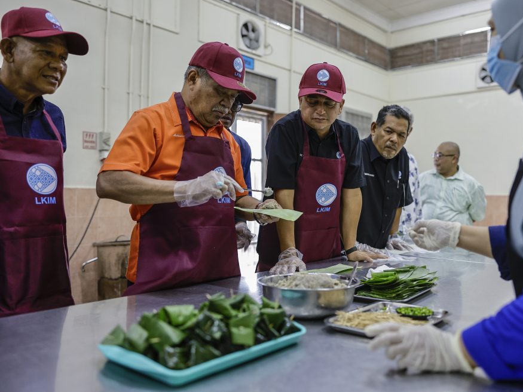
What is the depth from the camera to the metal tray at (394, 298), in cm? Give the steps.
Edge pixels: (353, 296), (429, 292)
True size across the line of sight ≈ 27.5 cm
Apparent size = √((429 - 353)² + (296 - 292)²) = 76 px
Focal length ≈ 450 px
Distance from the camera = focal length · true size / apparent size = 450 · 27.5 / 76 = 162.8 cm
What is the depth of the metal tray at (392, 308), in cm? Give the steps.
Edge pixels: (329, 328), (441, 308)
True size across the line of sight ≈ 36.0 cm
Apparent size = √((441 - 329)² + (328 - 308)²) = 114 px
Distance from the camera = focal length · true size / apparent size = 450 · 36.0 / 114 = 142.1 cm
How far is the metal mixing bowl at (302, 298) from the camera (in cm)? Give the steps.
Edge pixels: (258, 283), (359, 283)
True size across the line of sight ≈ 31.0 cm
Apparent size = 359 - 258 = 101 px
Distance from the camera = focal length · true size / apparent size = 450 · 31.0 / 101 = 138.1 cm
